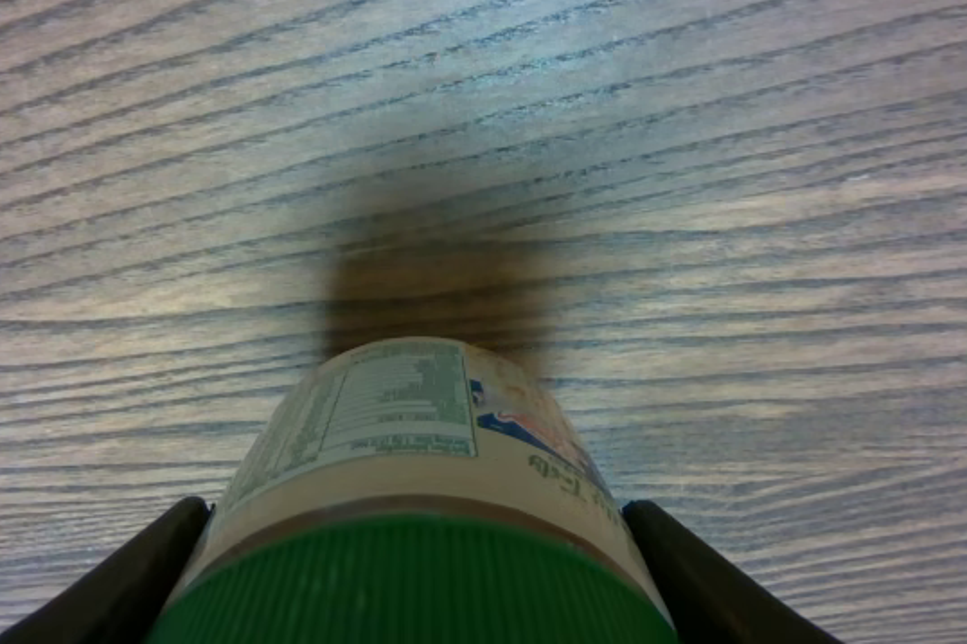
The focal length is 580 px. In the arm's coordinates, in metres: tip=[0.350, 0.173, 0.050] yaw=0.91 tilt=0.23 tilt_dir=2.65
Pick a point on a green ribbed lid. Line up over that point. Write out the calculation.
Green ribbed lid: pixel (403, 590)
Where the gripper would land: (444, 408)
Offset right in the image: about -0.001 m
Offset up in the image: about 0.016 m (measured in the arm's xy plane; from this camera angle, the point appears below the landing spot)
Image right, in the arm's axes = (cos(yaw), sin(yaw)) = (cos(0.91), sin(0.91)) = (0.614, 0.790)
Image up, in the arm's axes = (-sin(yaw), cos(yaw)) = (-0.790, 0.614)
Move = offset right * image right + offset up * image up = -0.001 * (0.614, 0.790) + 0.016 * (-0.790, 0.614) = (-0.013, 0.009) m
Goal = tip + move = (0.350, 0.173) + (-0.013, 0.009) = (0.337, 0.182) m
Distance to move = sqrt((-0.013)^2 + 0.009^2) = 0.016 m
Lined up before the move (within 0.02 m)? 0.016 < 0.02, so yes
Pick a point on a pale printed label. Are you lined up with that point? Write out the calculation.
Pale printed label: pixel (396, 420)
Where the gripper would land: (444, 408)
Offset right in the image: about -0.005 m
Offset up in the image: about 0.023 m (measured in the arm's xy plane; from this camera angle, the point appears below the landing spot)
Image right, in the arm's axes = (cos(yaw), sin(yaw)) = (cos(0.91), sin(0.91)) = (0.614, 0.790)
Image up, in the arm's axes = (-sin(yaw), cos(yaw)) = (-0.790, 0.614)
Move = offset right * image right + offset up * image up = -0.005 * (0.614, 0.790) + 0.023 * (-0.790, 0.614) = (-0.021, 0.010) m
Goal = tip + move = (0.350, 0.173) + (-0.021, 0.010) = (0.329, 0.183) m
Distance to move = sqrt((-0.021)^2 + 0.010^2) = 0.023 m
Lined up (within 0.02 m)? 0.023 >= 0.02, so no
